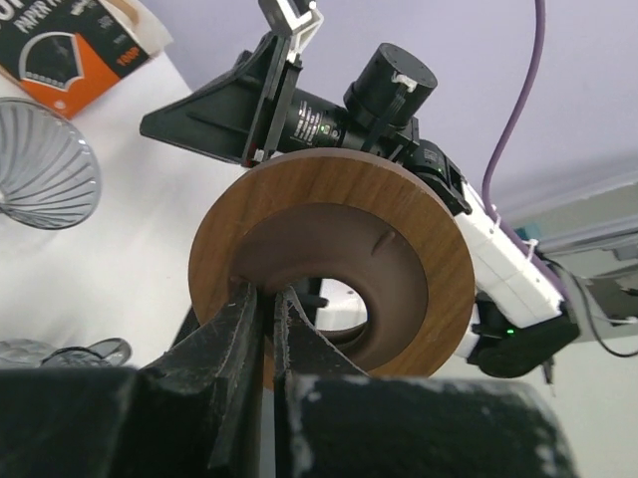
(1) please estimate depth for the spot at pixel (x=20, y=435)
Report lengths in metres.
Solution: That's 0.029 metres.
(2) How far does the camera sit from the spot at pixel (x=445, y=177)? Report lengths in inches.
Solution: It's roughly 15.7 inches from the lens.
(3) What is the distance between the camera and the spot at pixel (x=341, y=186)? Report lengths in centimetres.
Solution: The spot at pixel (x=341, y=186) sits about 13.6 centimetres away.
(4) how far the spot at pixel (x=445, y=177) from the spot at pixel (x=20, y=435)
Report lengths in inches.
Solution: Roughly 15.7 inches.
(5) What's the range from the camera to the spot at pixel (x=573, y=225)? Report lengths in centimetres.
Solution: Roughly 86.3 centimetres from the viewpoint.
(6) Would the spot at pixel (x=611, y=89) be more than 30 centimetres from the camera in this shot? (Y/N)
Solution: Y
